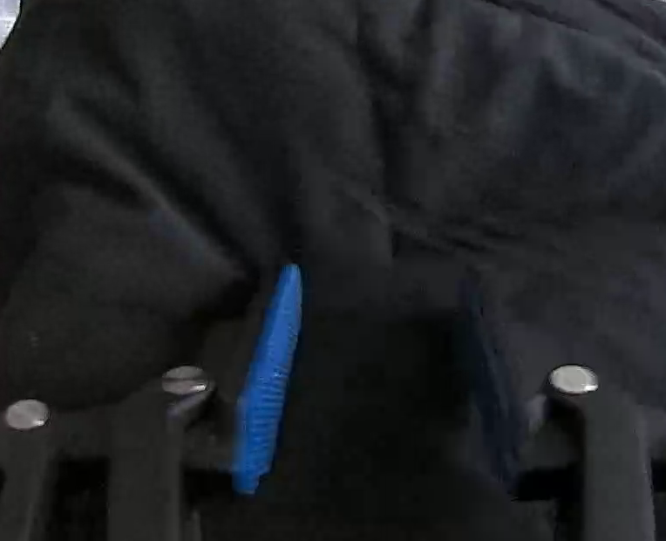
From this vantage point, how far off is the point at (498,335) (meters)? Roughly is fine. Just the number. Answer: 0.09
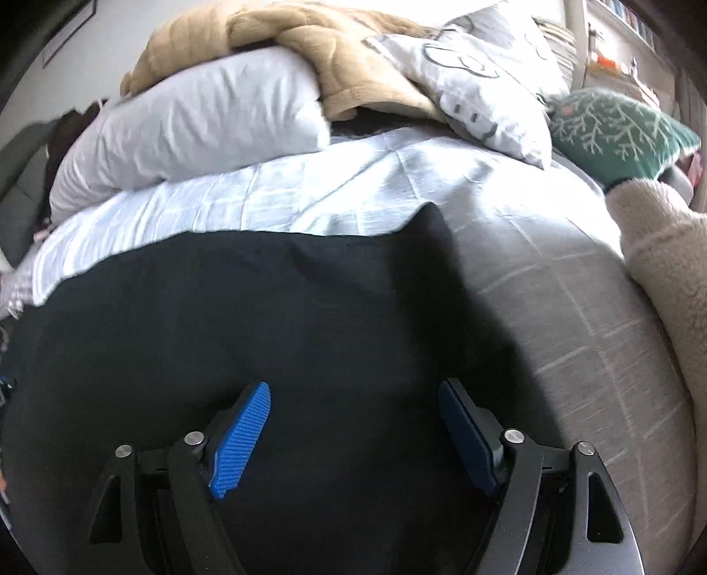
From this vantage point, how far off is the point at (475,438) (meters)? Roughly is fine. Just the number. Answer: 0.08
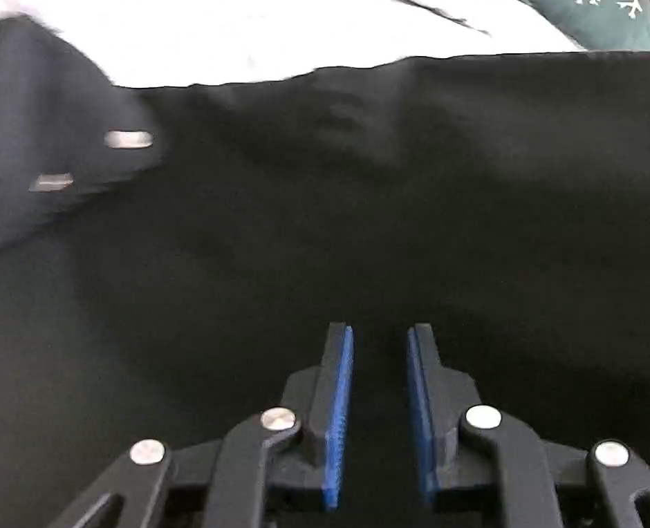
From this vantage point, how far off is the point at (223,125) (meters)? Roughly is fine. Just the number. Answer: 0.17
